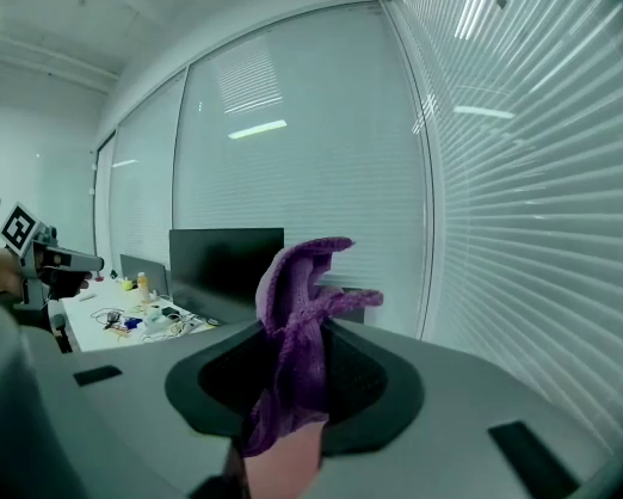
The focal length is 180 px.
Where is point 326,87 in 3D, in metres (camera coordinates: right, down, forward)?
(0.074, -0.668, 0.583)

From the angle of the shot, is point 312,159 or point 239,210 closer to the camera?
point 312,159

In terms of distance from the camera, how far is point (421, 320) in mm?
606

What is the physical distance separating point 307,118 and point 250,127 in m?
0.278

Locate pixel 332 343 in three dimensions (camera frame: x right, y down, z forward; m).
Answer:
(0.011, 0.048, 0.089)

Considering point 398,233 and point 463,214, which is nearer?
point 463,214

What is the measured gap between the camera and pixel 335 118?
598 mm

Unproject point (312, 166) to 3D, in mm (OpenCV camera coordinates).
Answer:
(5, -319, 650)

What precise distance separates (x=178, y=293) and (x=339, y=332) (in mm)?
903

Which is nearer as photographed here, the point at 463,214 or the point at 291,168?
the point at 463,214

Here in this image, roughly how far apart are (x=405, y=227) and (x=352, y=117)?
1.504 ft

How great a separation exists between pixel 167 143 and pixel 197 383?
1.382 metres

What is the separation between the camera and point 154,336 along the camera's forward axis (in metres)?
0.585

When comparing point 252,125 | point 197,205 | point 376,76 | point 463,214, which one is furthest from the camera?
point 197,205

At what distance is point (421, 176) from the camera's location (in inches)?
21.87

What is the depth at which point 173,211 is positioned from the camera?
87.7 cm

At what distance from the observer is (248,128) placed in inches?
27.30

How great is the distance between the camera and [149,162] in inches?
35.66

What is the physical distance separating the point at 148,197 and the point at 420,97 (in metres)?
1.624

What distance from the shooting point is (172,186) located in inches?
33.48

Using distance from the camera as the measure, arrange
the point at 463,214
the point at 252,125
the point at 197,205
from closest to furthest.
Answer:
the point at 463,214 < the point at 252,125 < the point at 197,205

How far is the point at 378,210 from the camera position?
2.020 ft

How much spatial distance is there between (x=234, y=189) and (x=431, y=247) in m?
0.833
